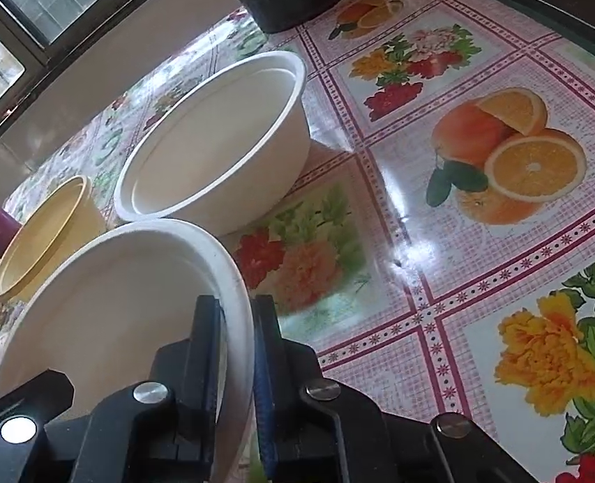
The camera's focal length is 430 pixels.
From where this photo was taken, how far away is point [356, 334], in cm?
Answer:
About 17.4 centimeters from the camera.
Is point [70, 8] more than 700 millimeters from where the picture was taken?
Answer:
Yes.
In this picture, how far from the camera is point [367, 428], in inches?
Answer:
The camera is 2.8 inches from point [367, 428].
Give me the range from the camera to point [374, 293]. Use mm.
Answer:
Estimated at 183 millimeters.
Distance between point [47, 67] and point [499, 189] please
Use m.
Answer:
It's about 1.549 meters.
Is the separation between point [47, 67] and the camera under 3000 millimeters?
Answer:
Yes.
